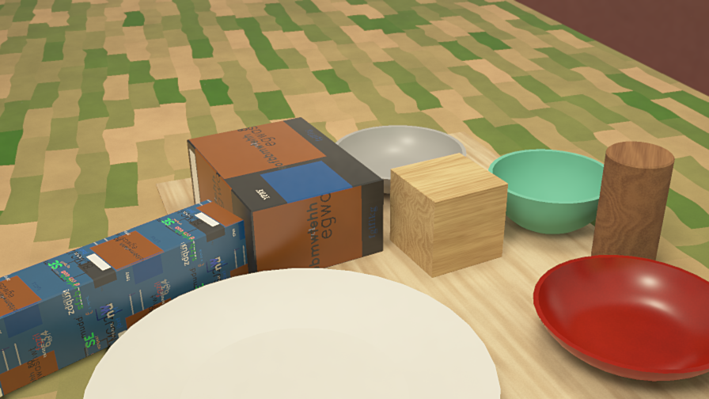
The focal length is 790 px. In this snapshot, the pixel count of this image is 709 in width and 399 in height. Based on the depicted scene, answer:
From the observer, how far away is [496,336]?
44.8 centimetres

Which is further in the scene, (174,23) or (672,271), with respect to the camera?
(174,23)

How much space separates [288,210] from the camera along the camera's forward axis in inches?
18.95

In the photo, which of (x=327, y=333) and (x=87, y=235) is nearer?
(x=327, y=333)

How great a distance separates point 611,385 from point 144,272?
0.259 meters

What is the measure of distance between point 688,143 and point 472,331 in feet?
1.227

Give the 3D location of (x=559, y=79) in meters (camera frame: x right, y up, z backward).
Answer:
(0.222, 0.130, -0.852)

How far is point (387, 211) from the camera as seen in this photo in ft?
1.911

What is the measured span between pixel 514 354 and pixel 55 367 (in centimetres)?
24.9

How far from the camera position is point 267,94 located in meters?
0.821

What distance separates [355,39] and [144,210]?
0.485 meters

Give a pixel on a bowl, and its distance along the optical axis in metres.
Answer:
[628, 315], 0.457 metres

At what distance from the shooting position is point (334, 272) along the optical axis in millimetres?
479

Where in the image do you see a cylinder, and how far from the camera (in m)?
(632,199), 0.478 m

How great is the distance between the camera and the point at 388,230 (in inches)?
21.94

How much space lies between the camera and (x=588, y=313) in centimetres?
45.9

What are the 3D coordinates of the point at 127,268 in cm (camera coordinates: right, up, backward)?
(-12.5, -3.8, -43.3)

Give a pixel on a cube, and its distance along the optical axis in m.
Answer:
(447,214), 0.485 m

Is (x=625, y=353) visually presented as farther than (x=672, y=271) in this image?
No

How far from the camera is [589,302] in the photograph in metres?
0.466
